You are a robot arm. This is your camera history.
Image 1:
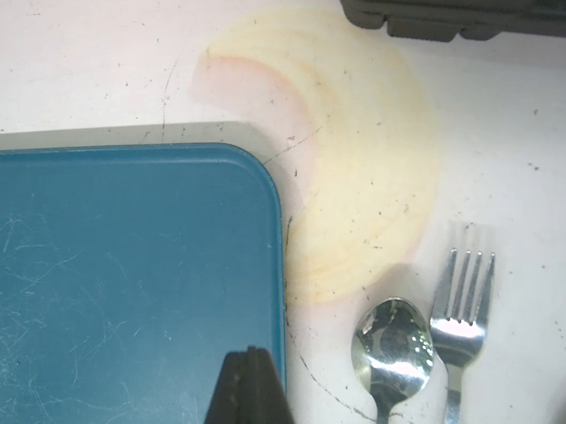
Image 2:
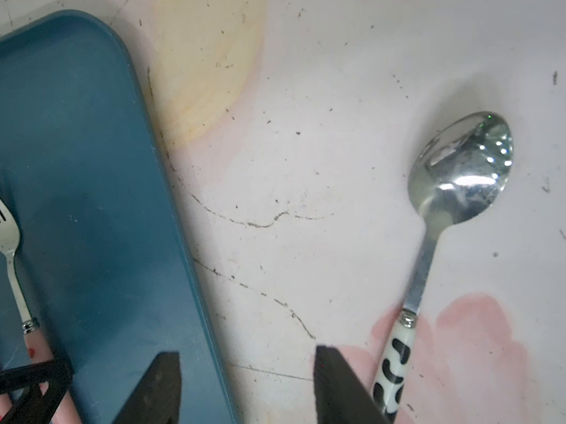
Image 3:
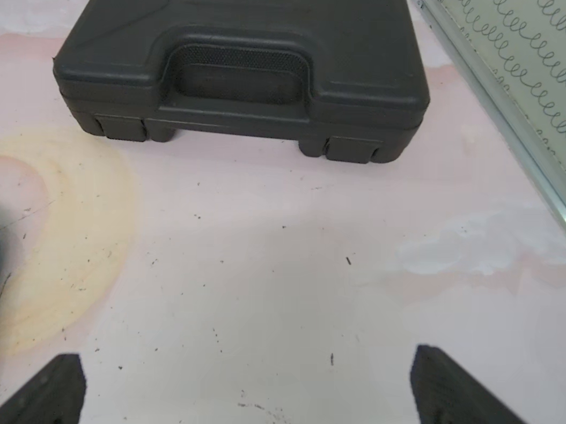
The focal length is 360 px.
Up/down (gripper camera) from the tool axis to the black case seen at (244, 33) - up
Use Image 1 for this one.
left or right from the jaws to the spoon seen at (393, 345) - right
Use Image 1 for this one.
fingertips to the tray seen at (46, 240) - 19.2 cm
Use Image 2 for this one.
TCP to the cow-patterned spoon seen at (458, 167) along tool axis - 7.1 cm
